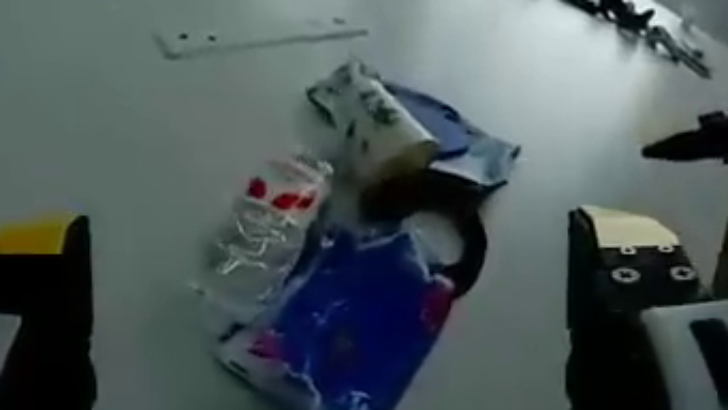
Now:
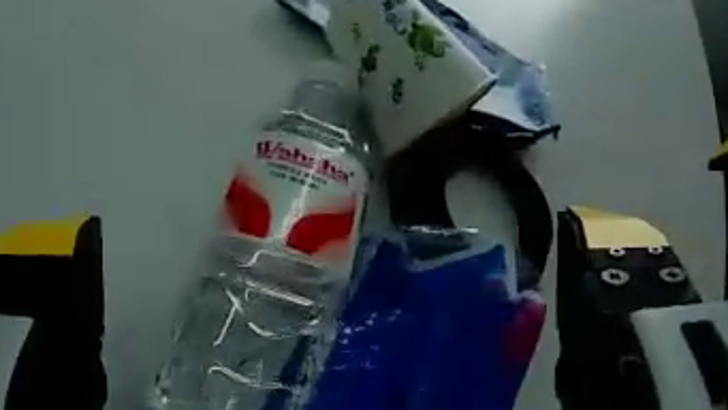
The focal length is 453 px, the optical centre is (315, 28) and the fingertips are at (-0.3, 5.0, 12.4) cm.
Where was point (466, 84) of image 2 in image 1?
[406, 141]
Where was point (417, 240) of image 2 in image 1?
[363, 235]
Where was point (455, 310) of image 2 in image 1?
[381, 278]
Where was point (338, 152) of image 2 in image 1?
[312, 170]
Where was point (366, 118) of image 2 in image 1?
[349, 169]
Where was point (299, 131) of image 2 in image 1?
[290, 159]
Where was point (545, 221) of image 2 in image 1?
[483, 247]
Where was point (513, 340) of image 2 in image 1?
[424, 308]
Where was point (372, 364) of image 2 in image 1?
[316, 299]
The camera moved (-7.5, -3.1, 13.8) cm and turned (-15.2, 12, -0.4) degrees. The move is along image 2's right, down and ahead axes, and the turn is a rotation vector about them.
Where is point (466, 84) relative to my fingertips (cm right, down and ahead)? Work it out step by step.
In image 1: (406, 141)
Lens distortion: small
Without the rotation = (406, 141) rotated by (15.2, -12, 0.4) degrees = (308, 17)
Disparity in x = 308 - 466 = -158 px
Pixels from centre = 308 - 315 = -7 px
Depth = (focal length · move right - pixels from centre · move ahead) / disparity = (453 · (-7.5) - (-7) · 13.8) / (-158) = (-3397.5 - (-96.6)) / (-158) = -3300.9 / (-158) = 20.9 cm
Right of the camera ≈ 7.3 cm
Down from the camera ≈ 2.7 cm
Offset = (right, down, depth) - fingertips = (7.3, 2.7, 20.9) - (-0.3, 5.0, 12.4) = (7.6, -2.3, 8.5) cm
If I closed now, would that point be between the fingertips? no
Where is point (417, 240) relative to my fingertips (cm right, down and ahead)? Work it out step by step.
In image 1: (363, 235)
Lens distortion: large, but it has little effect on this depth
Without the rotation = (363, 235) rotated by (15.2, -12, 0.4) degrees = (266, 102)
Disparity in x = 266 - 417 = -151 px
Pixels from centre = 266 - 315 = -49 px
Depth = (focal length · move right - pixels from centre · move ahead) / disparity = (453 · (-7.5) - (-49) · 13.8) / (-151) = (-3397.5 - (-676.2)) / (-151) = -2721.3 / (-151) = 18.0 cm
Right of the camera ≈ 4.5 cm
Down from the camera ≈ 9.3 cm
Offset = (right, down, depth) - fingertips = (4.5, 9.3, 18.0) - (-0.3, 5.0, 12.4) = (4.8, 4.3, 5.6) cm
If I closed now, would that point be between the fingertips? no
